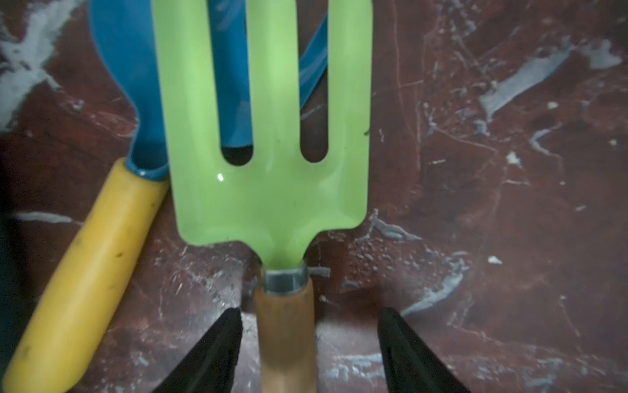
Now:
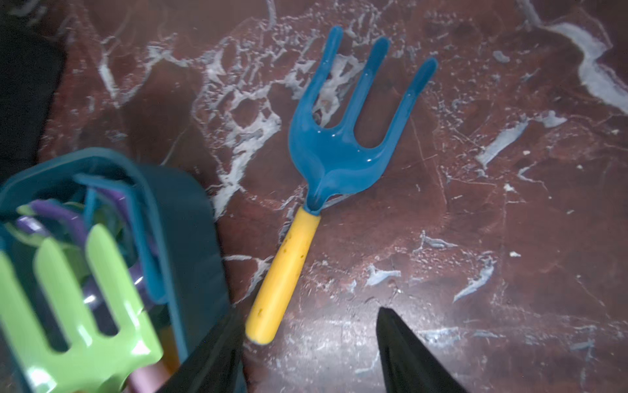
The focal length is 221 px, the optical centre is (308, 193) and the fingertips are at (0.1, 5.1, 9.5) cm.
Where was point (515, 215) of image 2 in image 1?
[510, 203]
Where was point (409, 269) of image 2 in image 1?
[343, 266]
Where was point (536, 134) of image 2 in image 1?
[574, 77]
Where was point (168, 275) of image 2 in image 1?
out of view
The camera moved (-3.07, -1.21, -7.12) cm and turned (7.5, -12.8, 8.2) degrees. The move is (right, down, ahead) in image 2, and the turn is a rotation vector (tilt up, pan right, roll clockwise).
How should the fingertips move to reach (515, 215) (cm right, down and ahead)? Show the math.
Same point in image 1: (510, 203)
Lens distortion: small
Without the rotation = (510, 203) rotated by (-7.5, 12.8, -8.2) degrees = (630, 197)
Shift in x = 630 - 515 = 115 px
Pixels from centre = 630 - 308 = 322 px
Depth = (focal length * move right - pixels from centre * move ahead) / shift = (221 * (-3.07) - 322 * (-7.12)) / 115 = (-678.47 - (-2292.64)) / 115 = 1614.17 / 115 = 14.0 cm
Right of the camera = (x - centre x) * depth / focal length = (515 - 308) * 14.0 / 221 = 13.1 cm
Down from the camera = (y - centre y) * depth / focal length = (215 - 193) * 14.0 / 221 = 1.4 cm
From the fingertips = (right, down, depth) - fingertips = (13.1, 1.4, 14.0) - (0.1, 5.1, 9.5) = (13.0, -3.7, 4.5) cm
If I closed now, would that point be between the fingertips? no
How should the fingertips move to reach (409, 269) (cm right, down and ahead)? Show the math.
Same point in image 1: (343, 266)
Lens distortion: small, but non-square pixels can throw off triangulation
Depth ≈ 15.8 cm
Right of the camera ≈ 7.2 cm
Down from the camera ≈ 5.1 cm
From the fingertips = (right, down, depth) - fingertips = (7.2, 5.1, 15.8) - (0.1, 5.1, 9.5) = (7.1, 0.0, 6.3) cm
If I closed now, would that point be between the fingertips? no
